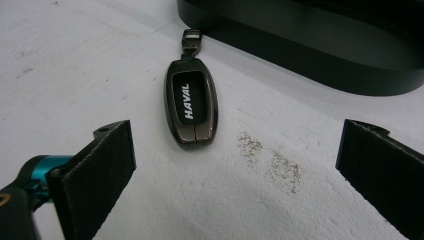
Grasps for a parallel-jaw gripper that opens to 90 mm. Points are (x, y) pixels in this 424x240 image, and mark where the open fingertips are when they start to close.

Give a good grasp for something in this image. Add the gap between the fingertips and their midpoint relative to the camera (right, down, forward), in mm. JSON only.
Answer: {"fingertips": [[151, 107], [229, 99]], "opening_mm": 64, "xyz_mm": [-16, -13, 177]}

